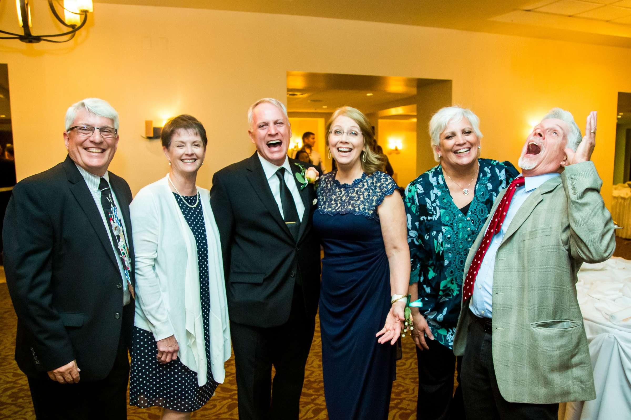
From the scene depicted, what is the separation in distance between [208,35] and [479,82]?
4545mm

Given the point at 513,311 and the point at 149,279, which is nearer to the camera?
the point at 513,311

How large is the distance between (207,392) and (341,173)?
125 centimetres

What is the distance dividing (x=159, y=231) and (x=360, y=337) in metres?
1.06

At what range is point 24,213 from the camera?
1.56 metres

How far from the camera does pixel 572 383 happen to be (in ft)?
4.89

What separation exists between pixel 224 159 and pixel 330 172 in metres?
4.08

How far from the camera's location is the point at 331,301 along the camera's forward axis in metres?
2.13

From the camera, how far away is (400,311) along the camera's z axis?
1.97m

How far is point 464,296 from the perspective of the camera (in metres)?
1.80

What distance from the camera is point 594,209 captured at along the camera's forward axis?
1342mm

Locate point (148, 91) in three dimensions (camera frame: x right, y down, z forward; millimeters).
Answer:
(-2272, -1614, 5820)

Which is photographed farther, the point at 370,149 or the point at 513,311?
the point at 370,149

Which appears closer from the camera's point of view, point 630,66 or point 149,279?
point 149,279

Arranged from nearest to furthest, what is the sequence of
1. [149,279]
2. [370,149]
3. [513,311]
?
1. [513,311]
2. [149,279]
3. [370,149]

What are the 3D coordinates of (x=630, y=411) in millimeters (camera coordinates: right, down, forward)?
(1500, 960, 2029)

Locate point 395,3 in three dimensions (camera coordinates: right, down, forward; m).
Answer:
(1.05, -2.74, 5.64)

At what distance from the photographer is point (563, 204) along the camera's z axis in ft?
4.88

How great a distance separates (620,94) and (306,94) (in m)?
7.18

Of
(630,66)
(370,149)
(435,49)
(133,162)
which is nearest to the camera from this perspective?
(370,149)

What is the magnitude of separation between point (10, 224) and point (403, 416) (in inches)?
96.3

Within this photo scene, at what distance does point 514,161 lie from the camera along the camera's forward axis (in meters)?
7.65

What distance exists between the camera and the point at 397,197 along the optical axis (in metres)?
2.03
